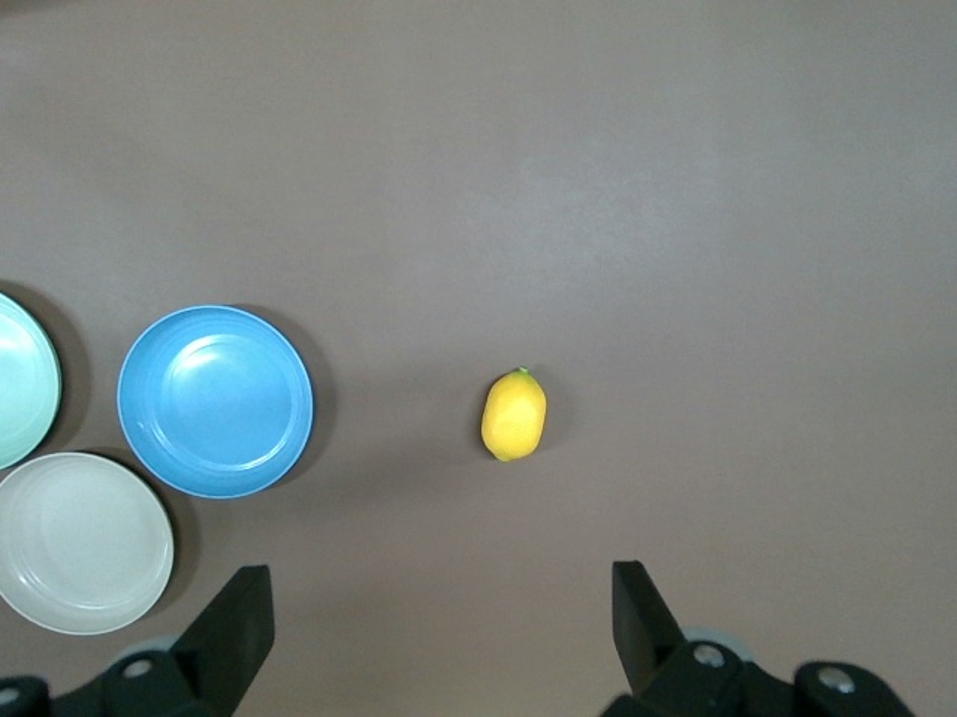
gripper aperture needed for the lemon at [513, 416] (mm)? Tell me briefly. Side to side, the width of the lemon at [513, 416] is about 59 millimetres.
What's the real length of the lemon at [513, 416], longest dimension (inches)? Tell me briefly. Taking its longest dimension, the lemon at [513, 416] measures about 3.5 inches.
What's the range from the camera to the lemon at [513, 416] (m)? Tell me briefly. From where the picture was taken, the lemon at [513, 416] is about 0.534 metres away.
